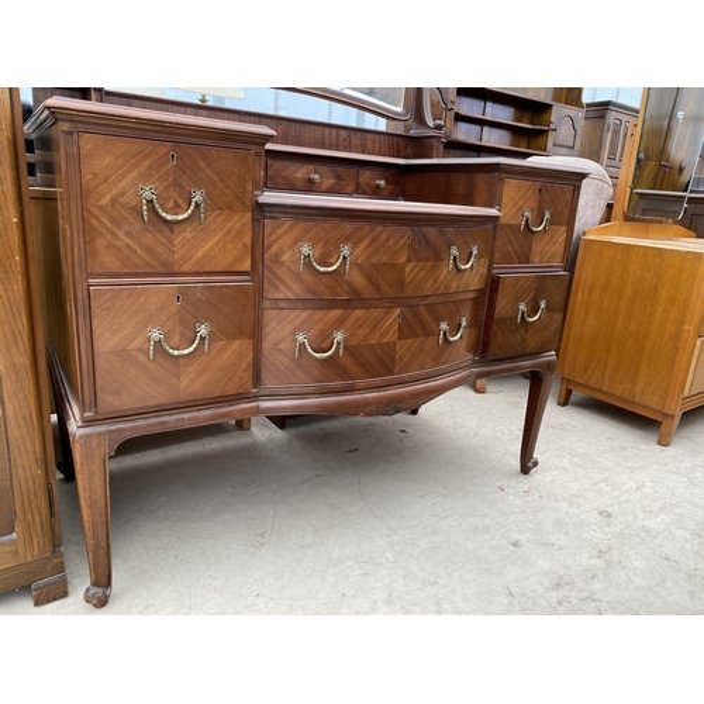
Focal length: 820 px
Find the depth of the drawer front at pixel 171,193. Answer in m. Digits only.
1.53

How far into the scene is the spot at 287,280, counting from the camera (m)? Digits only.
1.69

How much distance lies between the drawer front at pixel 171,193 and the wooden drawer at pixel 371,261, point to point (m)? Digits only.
0.45

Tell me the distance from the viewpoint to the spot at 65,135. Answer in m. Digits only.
1.44

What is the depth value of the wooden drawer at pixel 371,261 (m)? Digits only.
1.76

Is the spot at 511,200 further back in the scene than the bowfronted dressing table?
yep

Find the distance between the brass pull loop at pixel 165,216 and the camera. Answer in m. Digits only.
1.53

